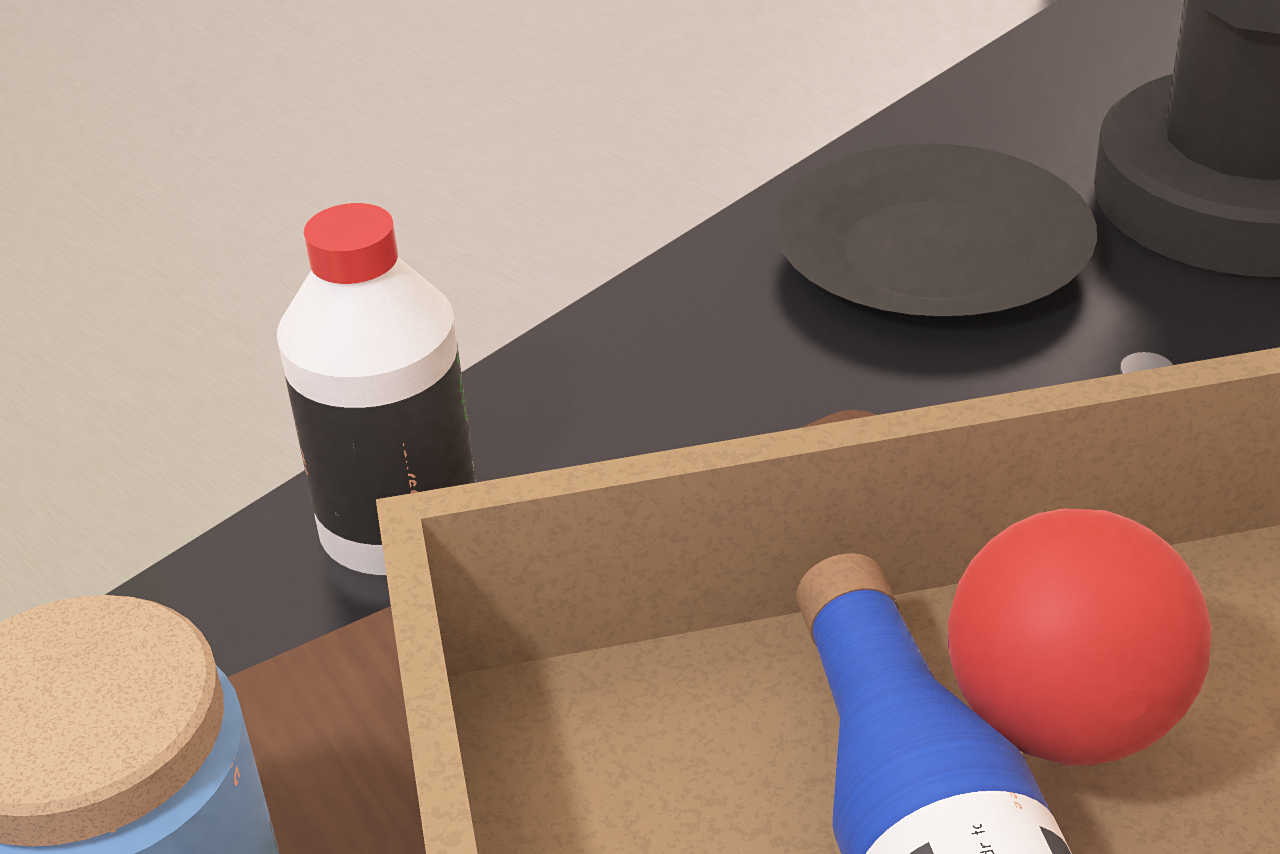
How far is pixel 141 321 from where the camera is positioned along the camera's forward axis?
224.4 cm

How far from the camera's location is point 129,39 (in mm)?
2851

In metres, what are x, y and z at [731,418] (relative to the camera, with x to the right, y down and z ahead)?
(0.037, -0.003, 0.733)

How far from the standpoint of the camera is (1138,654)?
508 millimetres

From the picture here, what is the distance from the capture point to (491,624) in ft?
2.014

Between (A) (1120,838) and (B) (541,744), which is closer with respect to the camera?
(A) (1120,838)

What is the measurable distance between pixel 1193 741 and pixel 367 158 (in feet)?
6.803

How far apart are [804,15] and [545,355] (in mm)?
2140

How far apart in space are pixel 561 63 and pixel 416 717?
90.27 inches

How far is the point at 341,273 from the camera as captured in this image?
1.989 ft

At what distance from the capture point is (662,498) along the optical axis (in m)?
0.595

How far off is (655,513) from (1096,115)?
0.421 m

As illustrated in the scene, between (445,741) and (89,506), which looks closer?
(445,741)

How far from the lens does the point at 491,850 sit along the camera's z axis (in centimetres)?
56.6

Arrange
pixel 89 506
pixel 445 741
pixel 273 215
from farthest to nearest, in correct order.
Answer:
pixel 273 215
pixel 89 506
pixel 445 741

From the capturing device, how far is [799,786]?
0.580m

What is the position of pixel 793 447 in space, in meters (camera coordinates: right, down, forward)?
(0.050, 0.007, 0.598)
